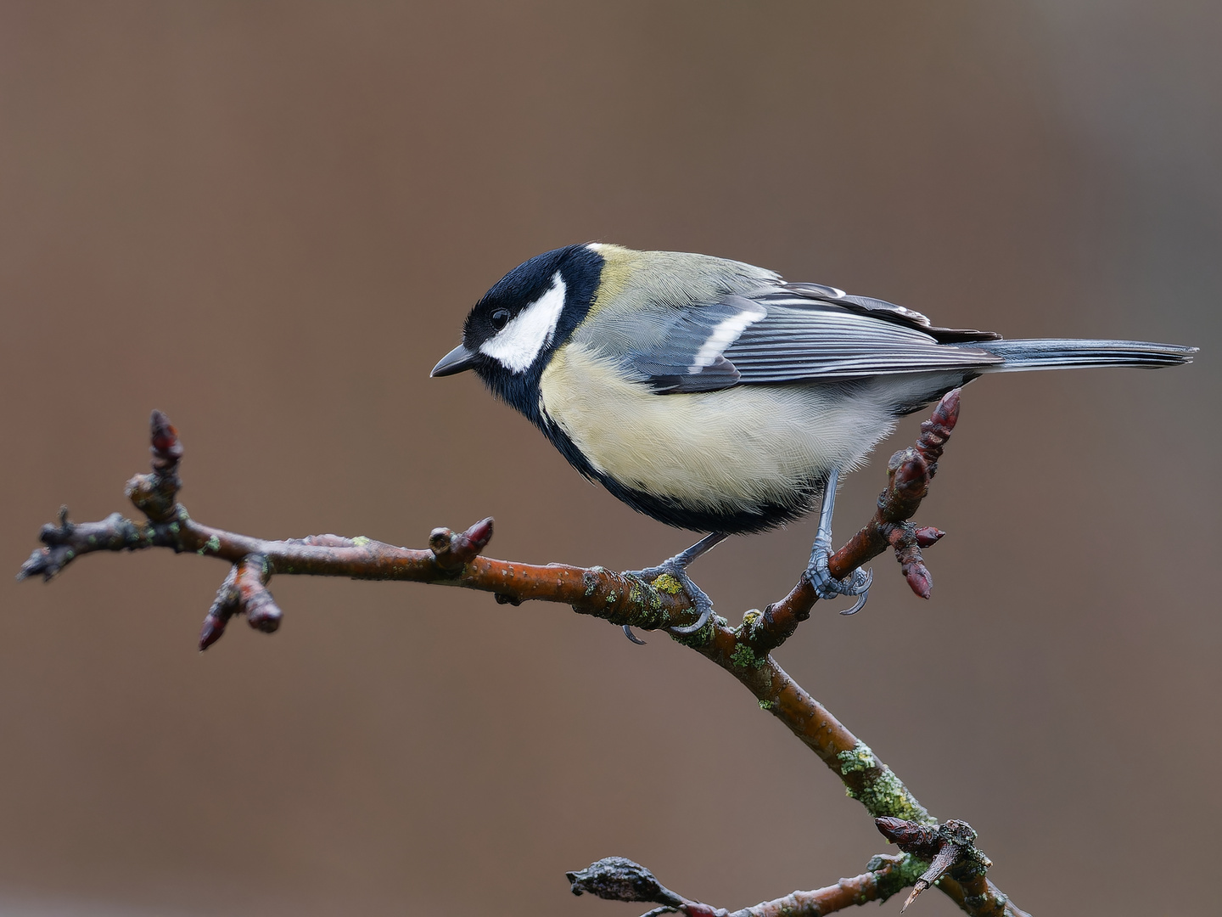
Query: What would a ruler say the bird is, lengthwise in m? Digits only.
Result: 0.135
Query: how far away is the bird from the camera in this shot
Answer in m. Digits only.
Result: 0.230
